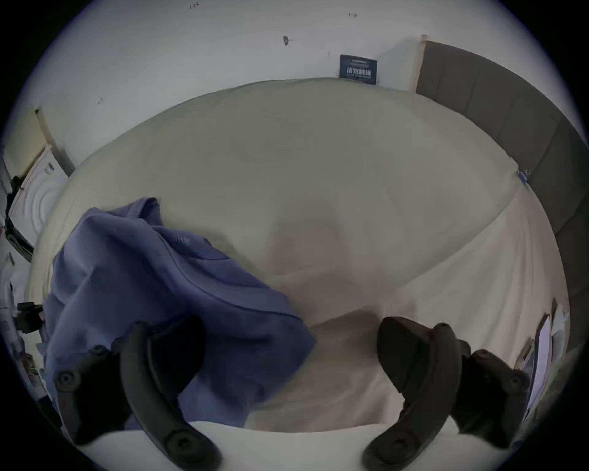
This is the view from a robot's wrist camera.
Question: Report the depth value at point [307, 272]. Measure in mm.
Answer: The depth is 111 mm.

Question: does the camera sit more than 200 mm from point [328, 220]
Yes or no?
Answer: No.

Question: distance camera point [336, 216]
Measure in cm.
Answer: Point [336, 216] sits about 13.1 cm away.

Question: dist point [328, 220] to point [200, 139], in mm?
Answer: Just about 242 mm.

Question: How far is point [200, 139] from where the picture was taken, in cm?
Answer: 22.1 cm.

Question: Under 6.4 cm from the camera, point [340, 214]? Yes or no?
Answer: No.

